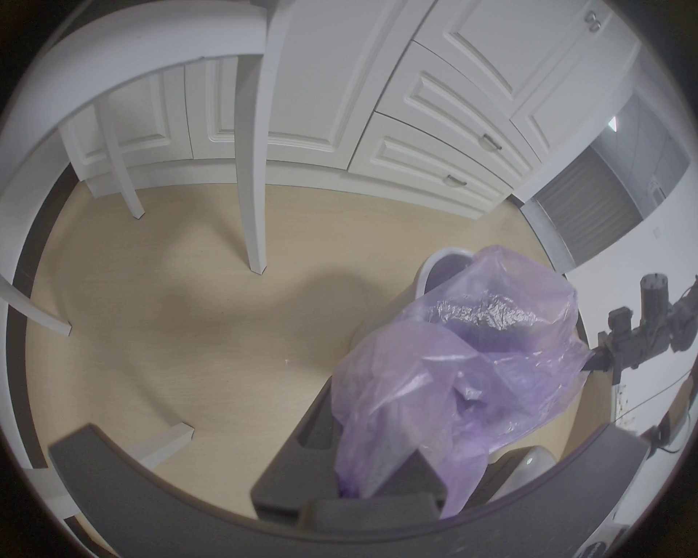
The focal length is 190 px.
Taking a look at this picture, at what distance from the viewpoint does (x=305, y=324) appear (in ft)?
1.149

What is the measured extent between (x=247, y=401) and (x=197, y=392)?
0.087 meters

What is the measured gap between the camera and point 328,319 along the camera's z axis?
370mm

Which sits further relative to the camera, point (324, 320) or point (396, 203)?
point (396, 203)

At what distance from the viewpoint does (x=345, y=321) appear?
38.2 centimetres

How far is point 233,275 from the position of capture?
0.340 meters

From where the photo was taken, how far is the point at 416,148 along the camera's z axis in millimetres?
443

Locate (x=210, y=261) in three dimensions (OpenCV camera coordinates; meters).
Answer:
(-0.285, -0.039, 0.333)

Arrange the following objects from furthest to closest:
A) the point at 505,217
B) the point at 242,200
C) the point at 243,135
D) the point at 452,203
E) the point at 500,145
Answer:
the point at 505,217
the point at 452,203
the point at 500,145
the point at 242,200
the point at 243,135

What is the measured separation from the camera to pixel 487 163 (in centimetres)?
50.6

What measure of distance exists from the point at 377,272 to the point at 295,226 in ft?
0.769

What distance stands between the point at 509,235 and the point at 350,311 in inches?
52.81

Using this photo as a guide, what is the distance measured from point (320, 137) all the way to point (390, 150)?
0.636 ft

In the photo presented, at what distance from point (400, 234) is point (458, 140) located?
34.4 cm

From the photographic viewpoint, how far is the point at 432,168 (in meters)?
0.518

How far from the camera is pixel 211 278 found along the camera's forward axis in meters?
0.320

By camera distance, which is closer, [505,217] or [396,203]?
[396,203]

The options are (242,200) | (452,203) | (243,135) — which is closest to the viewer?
(243,135)

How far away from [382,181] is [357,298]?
0.389m

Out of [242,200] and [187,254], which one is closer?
[242,200]

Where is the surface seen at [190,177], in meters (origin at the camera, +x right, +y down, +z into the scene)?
(-0.420, -0.272, 0.368)

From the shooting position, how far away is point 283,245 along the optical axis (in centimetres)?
41.1

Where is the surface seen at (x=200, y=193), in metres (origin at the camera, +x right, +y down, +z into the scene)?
(-0.390, -0.227, 0.389)
